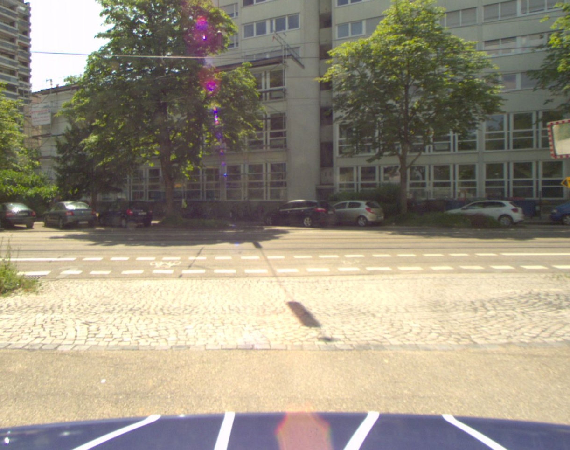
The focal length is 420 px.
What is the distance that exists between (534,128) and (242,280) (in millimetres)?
32282

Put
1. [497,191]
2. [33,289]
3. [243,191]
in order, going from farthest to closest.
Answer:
[497,191]
[243,191]
[33,289]

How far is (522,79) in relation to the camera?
111 ft

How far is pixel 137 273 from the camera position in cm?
988

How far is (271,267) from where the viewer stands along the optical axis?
10.8 m

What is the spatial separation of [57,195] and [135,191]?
9.86 m

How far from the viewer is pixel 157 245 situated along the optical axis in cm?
1479

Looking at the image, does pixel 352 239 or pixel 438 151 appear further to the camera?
pixel 438 151

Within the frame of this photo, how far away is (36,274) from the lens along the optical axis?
9.57 metres

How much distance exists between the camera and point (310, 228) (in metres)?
23.2

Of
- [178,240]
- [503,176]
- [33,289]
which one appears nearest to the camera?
[33,289]

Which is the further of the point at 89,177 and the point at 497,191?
the point at 497,191

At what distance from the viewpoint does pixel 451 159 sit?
35784mm

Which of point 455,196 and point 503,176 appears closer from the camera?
point 455,196

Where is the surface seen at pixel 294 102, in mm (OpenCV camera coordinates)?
(533, -9046, 31185)

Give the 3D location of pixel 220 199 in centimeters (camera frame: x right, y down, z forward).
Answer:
(-522, -204, 3328)

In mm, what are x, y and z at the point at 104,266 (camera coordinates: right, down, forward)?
(-4727, 1087, 10626)

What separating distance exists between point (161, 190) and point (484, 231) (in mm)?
23324

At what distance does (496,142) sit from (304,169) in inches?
680

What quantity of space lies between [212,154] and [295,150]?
6.82 metres

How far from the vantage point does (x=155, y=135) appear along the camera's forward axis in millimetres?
22518

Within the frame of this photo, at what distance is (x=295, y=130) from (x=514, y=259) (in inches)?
847

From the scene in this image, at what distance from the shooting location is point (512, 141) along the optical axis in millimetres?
34351
